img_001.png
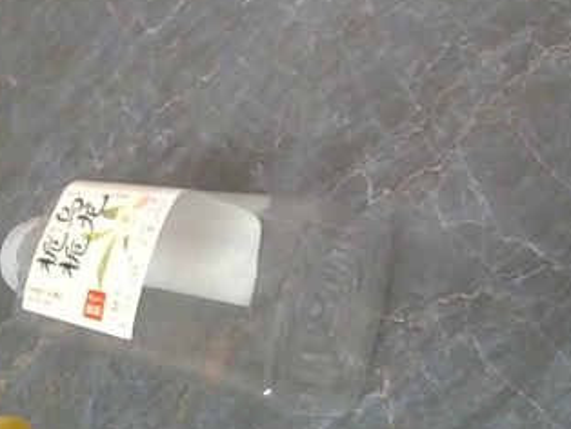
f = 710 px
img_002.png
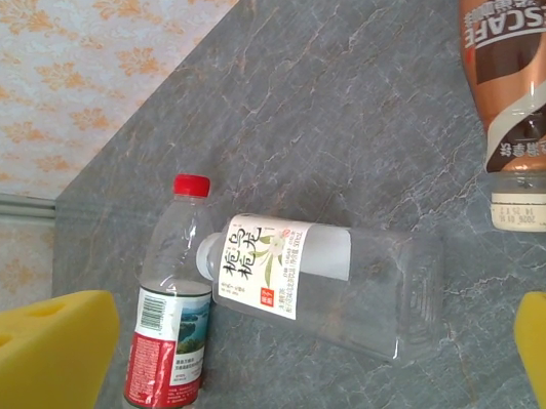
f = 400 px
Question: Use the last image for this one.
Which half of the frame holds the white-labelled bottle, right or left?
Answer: right

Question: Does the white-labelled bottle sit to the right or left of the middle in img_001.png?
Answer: left

